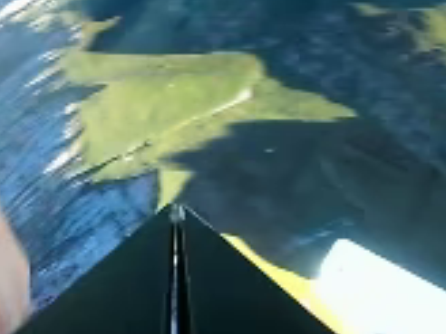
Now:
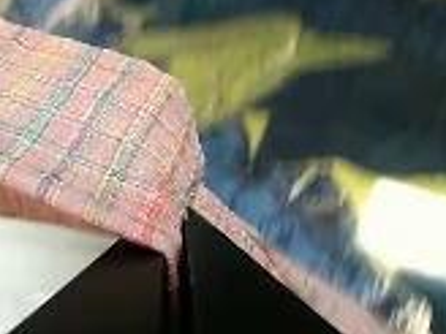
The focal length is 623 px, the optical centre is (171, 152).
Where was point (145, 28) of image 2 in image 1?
[93, 47]
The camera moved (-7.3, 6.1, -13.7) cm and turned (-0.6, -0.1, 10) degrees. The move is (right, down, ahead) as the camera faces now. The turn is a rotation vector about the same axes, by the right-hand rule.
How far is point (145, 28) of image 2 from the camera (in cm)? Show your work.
Match in image 1: (93, 47)
Lens distortion: small
Corrected for the turn = (93, 47) rotated by (0.6, 0.1, -10) degrees = (76, 55)
Parallax in x = 76 - 145 = -69 px
Pixels from centre = 76 - 171 = -95 px
Depth = (focal length · move right - pixels from centre · move ahead) / parallax = (623 · (-7.3) - (-95) · (-13.7)) / (-69) = (-4547.9 - 1301.5) / (-69) = -5849.4 / (-69) = 84.8 cm
